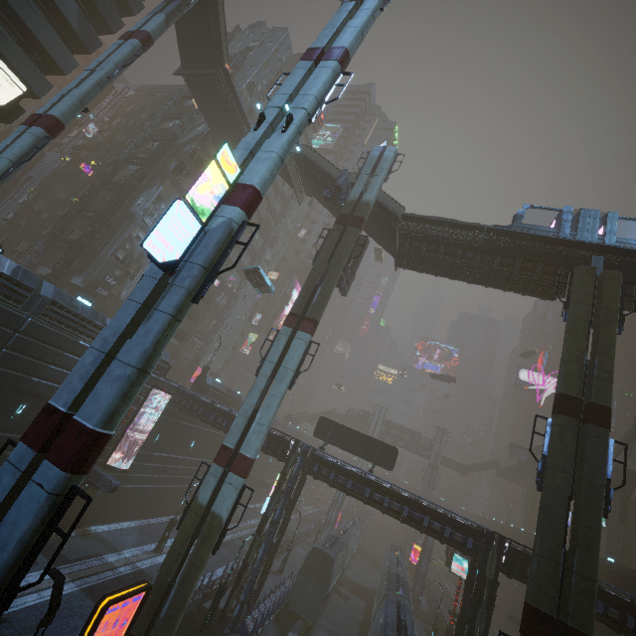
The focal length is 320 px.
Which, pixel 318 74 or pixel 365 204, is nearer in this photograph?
pixel 318 74

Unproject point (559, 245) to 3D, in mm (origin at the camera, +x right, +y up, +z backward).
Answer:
(16075, 4786, -21125)

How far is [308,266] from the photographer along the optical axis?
222ft

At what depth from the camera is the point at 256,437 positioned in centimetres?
1805

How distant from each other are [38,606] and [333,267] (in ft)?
79.3

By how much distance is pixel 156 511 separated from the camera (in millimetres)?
31344

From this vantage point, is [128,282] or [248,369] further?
[248,369]

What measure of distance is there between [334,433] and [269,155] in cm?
2474

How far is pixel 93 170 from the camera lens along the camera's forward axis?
3553cm

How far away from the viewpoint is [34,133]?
17.5 meters

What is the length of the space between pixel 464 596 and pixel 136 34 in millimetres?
42679

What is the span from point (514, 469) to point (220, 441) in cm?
5708

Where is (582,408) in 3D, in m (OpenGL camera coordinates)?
(13.03, -4.47, -15.65)

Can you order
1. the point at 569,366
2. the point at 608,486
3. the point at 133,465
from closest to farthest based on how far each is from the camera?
the point at 608,486
the point at 569,366
the point at 133,465

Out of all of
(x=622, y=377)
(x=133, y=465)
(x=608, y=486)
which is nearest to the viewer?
(x=608, y=486)

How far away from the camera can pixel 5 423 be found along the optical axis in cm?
1772

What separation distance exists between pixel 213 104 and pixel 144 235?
1541 centimetres

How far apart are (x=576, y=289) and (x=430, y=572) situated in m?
70.3

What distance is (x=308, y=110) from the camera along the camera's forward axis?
516 inches

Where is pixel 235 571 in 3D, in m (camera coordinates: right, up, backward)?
(-6.63, -20.29, -25.41)

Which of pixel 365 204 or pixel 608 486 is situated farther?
pixel 365 204

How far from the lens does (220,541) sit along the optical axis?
53.6ft

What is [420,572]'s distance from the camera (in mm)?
42594
